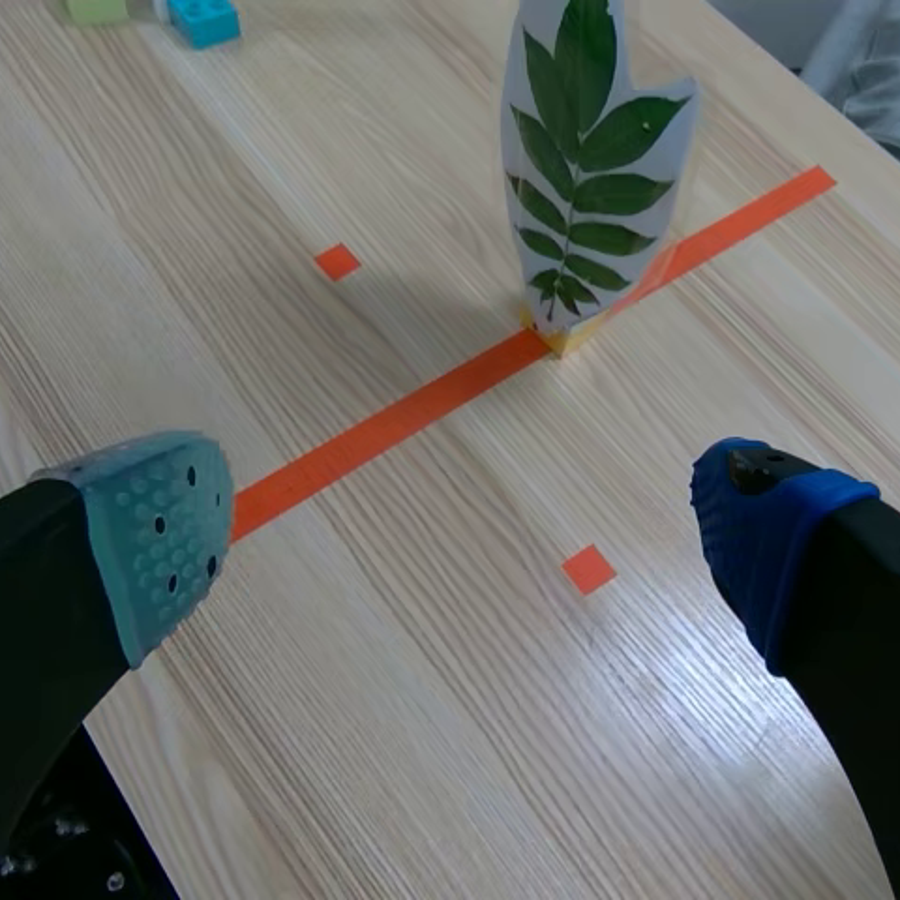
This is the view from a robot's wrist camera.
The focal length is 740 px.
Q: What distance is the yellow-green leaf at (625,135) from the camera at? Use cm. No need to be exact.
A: 27 cm.
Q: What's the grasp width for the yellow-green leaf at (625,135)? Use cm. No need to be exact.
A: 2 cm.
